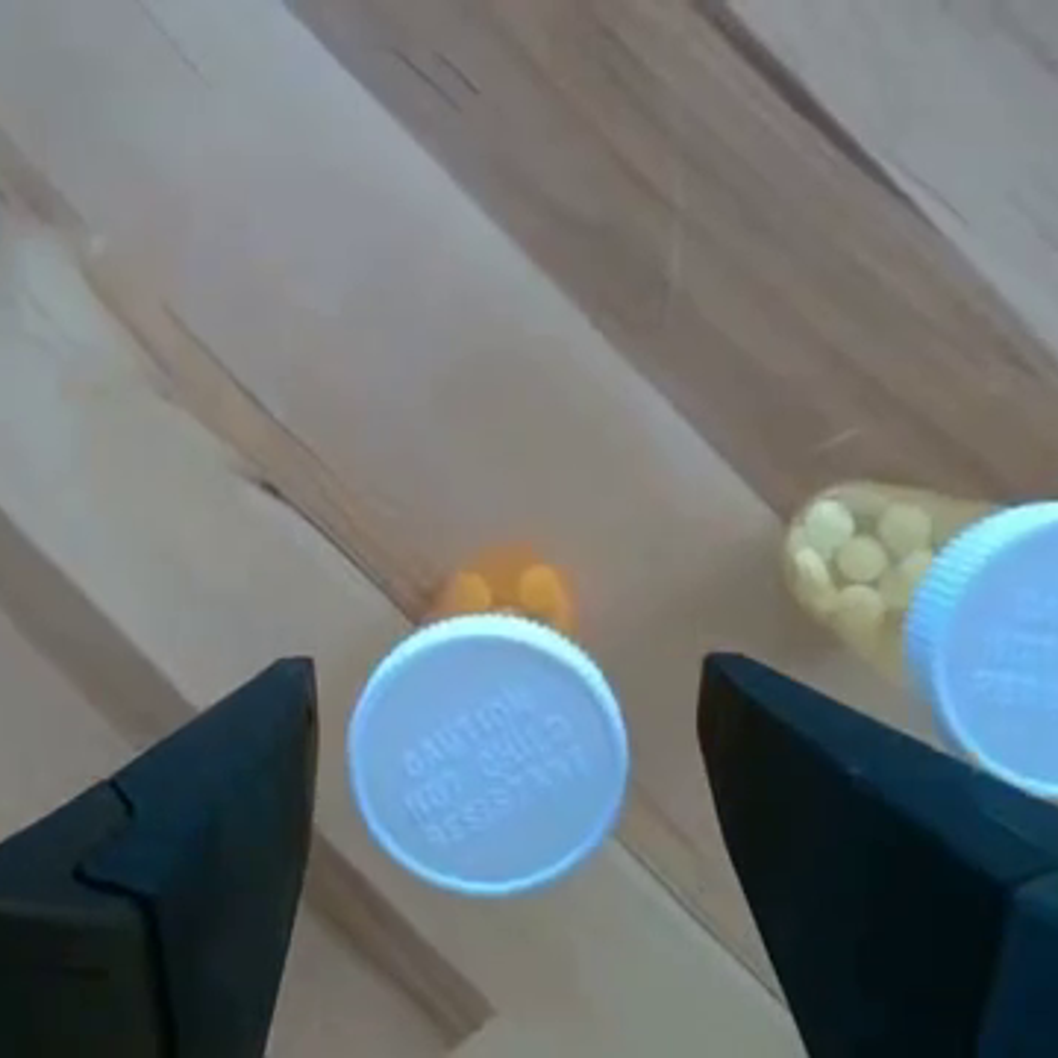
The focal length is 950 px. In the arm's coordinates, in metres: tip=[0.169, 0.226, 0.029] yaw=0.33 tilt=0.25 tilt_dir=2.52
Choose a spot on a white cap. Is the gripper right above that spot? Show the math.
White cap: at (489, 747)
Where the gripper would land: (523, 692)
Gap right in the image ≈ -0.003 m
Gap up in the image ≈ 0.002 m
Image right, in the arm's axes = (cos(yaw), sin(yaw)) = (cos(0.33), sin(0.33)) = (0.946, 0.324)
Image up, in the arm's axes = (-sin(yaw), cos(yaw)) = (-0.324, 0.946)
Move = gap right · image right + gap up · image up = -0.003 · (0.946, 0.324) + 0.002 · (-0.324, 0.946) = (-0.003, 0.001) m
New position = tip + move = (0.169, 0.226) + (-0.003, 0.001) = (0.166, 0.227) m
Distance to move = √((-0.003)² + 0.001²) = 0.003 m
Lined up (within 0.02 m)? 0.003 < 0.02, so yes
